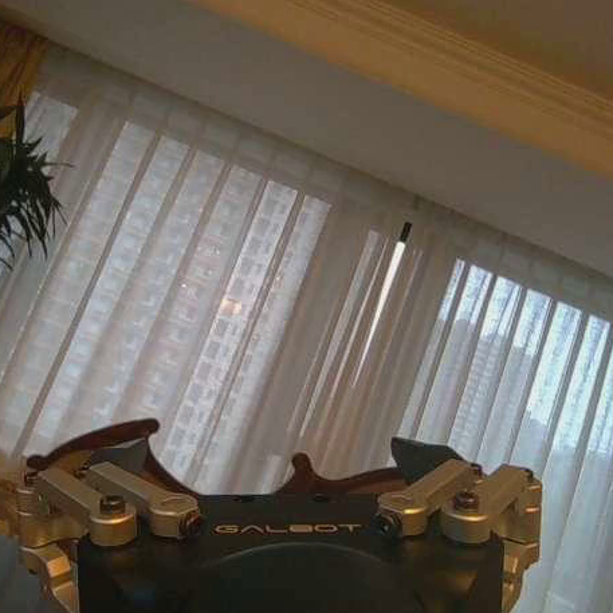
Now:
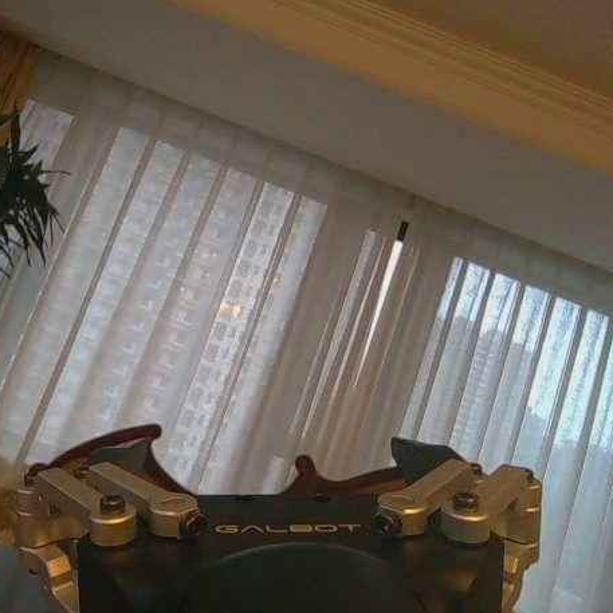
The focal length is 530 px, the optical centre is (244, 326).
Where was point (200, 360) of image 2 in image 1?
[200, 356]
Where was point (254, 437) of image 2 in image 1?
[251, 435]
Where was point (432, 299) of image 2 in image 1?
[433, 301]
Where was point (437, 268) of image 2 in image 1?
[439, 270]
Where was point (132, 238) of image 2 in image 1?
[134, 233]
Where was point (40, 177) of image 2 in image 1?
[44, 169]
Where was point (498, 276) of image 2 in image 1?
[499, 280]
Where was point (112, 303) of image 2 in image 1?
[113, 298]
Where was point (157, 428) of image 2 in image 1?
[155, 423]
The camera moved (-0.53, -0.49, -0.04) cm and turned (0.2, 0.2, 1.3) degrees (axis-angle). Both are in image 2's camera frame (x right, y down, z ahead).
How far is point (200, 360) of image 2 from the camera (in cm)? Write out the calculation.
Same point in image 1: (200, 356)
Lens distortion: small
With the camera's turn undone = (200, 356) rotated by (-0.2, -0.2, -1.3) degrees = (199, 359)
Parallax in x = 199 - 200 = -1 px, too small to triangulate
Depth ≈ 249.1 cm
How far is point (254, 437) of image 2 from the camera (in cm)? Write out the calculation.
Same point in image 1: (251, 435)
Lens distortion: small
With the camera's turn undone = (251, 435) rotated by (-0.2, -0.2, -1.3) degrees = (252, 437)
Parallax in x = 252 - 254 = -2 px, too small to triangulate
Depth ≈ 247.1 cm
